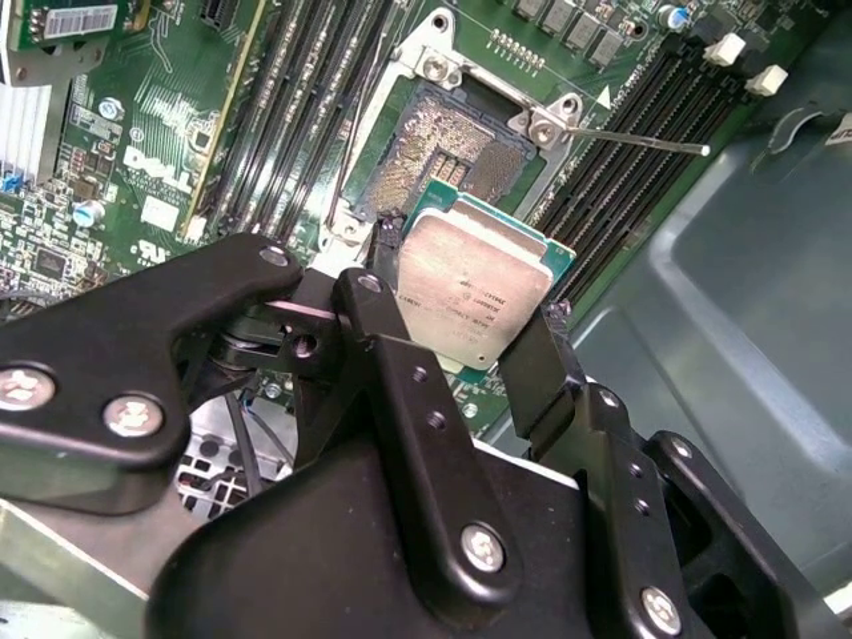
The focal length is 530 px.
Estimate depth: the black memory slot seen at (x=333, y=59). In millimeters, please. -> roughly 185 mm
